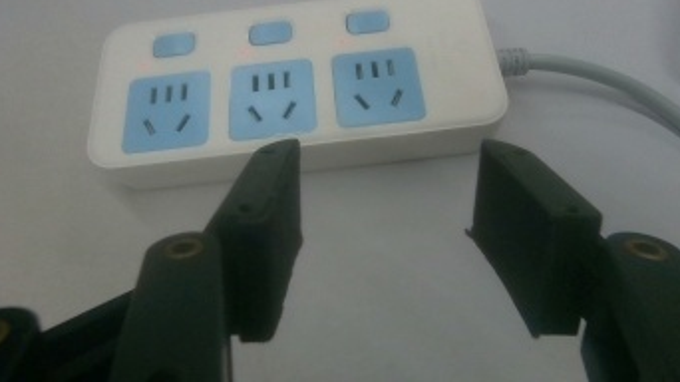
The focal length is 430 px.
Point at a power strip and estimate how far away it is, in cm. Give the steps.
Location: (297, 84)
Endpoints: (93, 109), (496, 65)
Apparent span = sqrt((496 - 93)^2 + (109 - 65)^2) = 405 px
Physical span ≈ 16.5 cm
Depth = focal length * physical span / apparent span = 430 * 16.5 / 405 = 17.5 cm
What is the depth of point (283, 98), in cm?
17.2
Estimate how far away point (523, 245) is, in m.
0.080
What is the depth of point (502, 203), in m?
0.088
